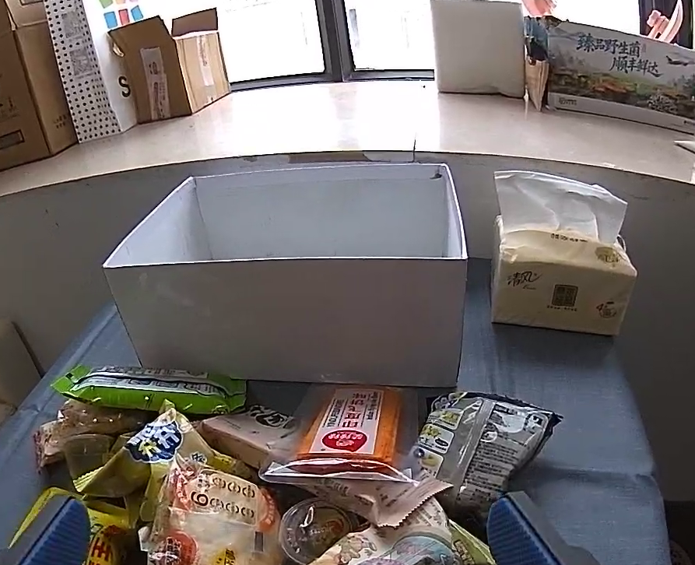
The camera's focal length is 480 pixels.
[request] Depth reading at the orange packet at <356, 430>? (Unit: cm) Format: JSON
[reply] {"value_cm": 27.9}
[request] Which sits closer to the camera, point <72, 124> or point <114, 268>, in this frame? Format: JSON
[reply] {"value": "point <114, 268>"}
[request] Depth reading at the tissue pack at <559, 275>? (Unit: cm) Format: JSON
[reply] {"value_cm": 40.3}
[request] What is the direct line distance between the empty white box at <294, 306> and the orange packet at <356, 430>? (Unit: cm) Format: JSON
[reply] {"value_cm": 11.4}
[request] Compute the norm of the vector from point <72, 124> to point <517, 505>. (Unit: cm) Format: JSON
[reply] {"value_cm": 99.7}
[request] Could you estimate how far the empty white box at <294, 306> is from the camera? (Unit: cm) Format: JSON
[reply] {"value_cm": 35.4}
[request] quick check: point <176, 287> or point <557, 486> closer to cam? Format: JSON
[reply] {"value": "point <557, 486>"}
[request] Identify whichever of point <594, 272> and point <517, 505> lies farther from the camera. Format: JSON
[reply] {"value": "point <594, 272>"}
